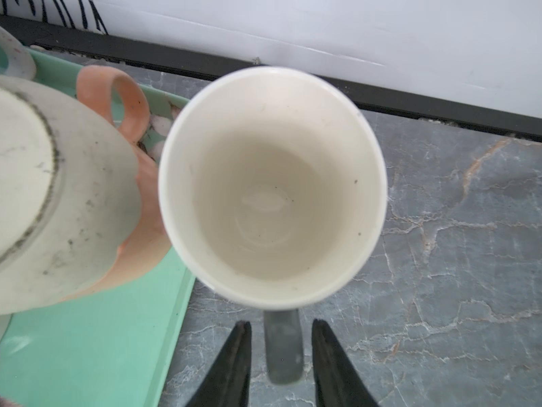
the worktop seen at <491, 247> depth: 18.8 cm
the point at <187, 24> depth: 20.2 cm
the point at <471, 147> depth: 20.3 cm
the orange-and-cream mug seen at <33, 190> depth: 7.8 cm
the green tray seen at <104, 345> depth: 15.5 cm
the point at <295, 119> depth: 9.9 cm
